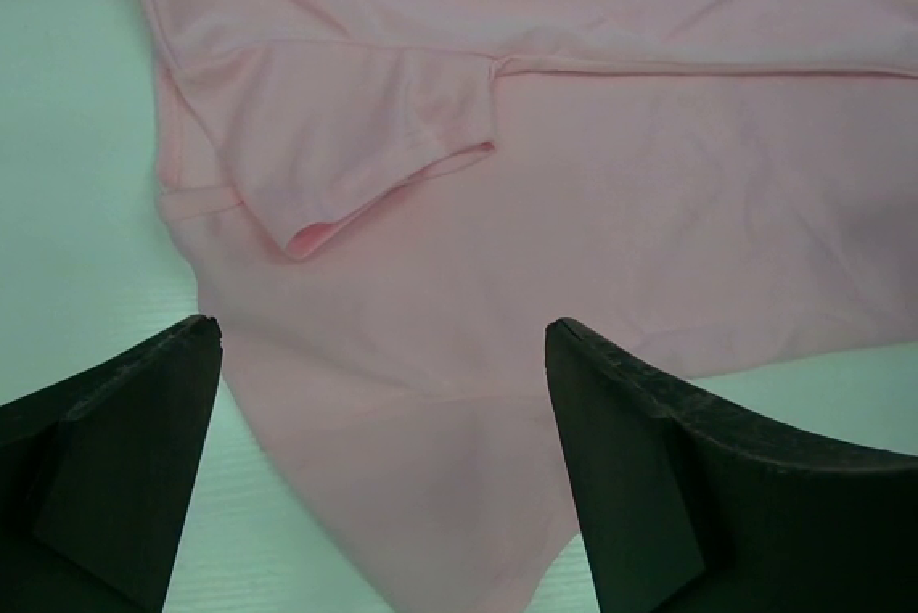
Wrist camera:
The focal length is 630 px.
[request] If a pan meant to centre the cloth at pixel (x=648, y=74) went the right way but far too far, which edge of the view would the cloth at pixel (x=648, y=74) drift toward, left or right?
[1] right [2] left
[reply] 2
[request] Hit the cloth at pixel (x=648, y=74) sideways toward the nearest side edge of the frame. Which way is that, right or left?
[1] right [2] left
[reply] 1
